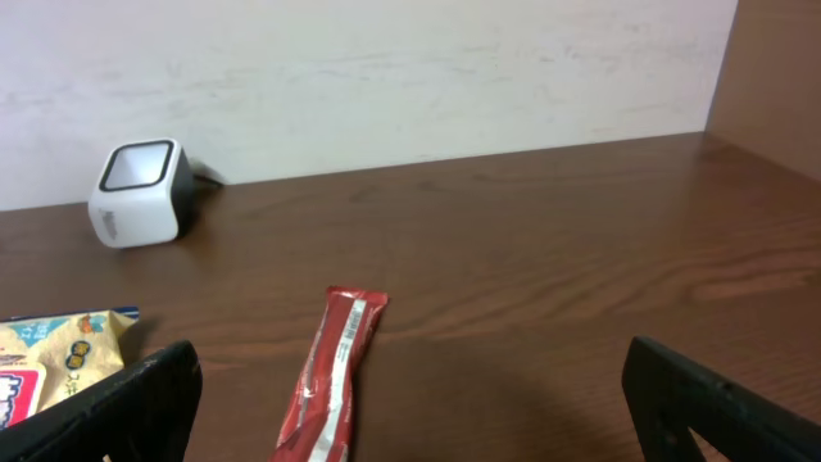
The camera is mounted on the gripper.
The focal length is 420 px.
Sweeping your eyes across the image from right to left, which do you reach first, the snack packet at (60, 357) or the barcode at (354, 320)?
The barcode.
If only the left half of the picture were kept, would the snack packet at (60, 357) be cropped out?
No.
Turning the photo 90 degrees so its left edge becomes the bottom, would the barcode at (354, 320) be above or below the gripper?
Below.
